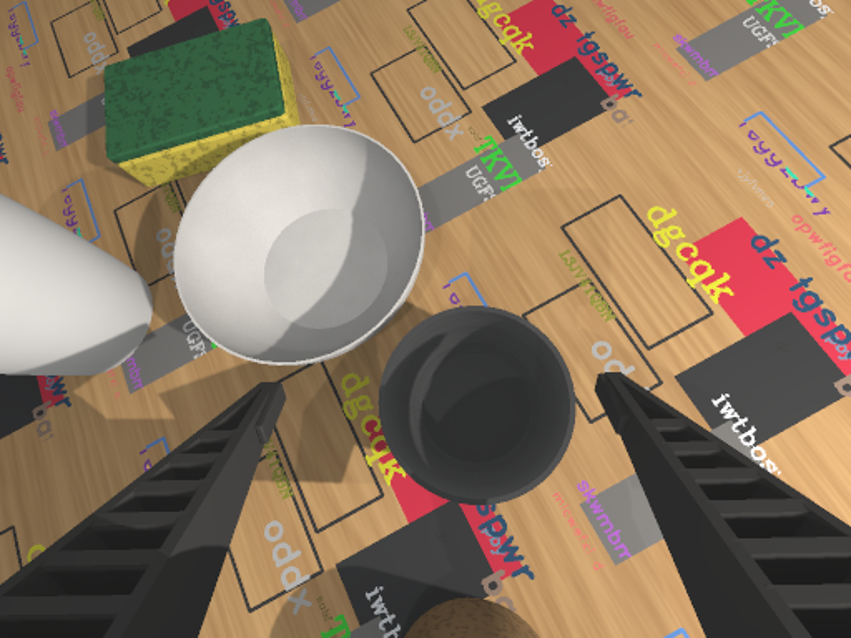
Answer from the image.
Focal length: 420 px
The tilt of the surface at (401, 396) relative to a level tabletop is 81°.
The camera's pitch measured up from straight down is 16°.
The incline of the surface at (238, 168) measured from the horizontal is 77°.
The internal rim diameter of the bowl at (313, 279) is 105 millimetres.
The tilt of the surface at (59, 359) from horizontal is 85°.
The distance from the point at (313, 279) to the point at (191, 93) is 115 millimetres.
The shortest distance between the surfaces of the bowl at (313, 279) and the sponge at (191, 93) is 25 millimetres.
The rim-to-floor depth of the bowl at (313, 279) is 34 millimetres.
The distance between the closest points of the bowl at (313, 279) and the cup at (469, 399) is 13 millimetres.
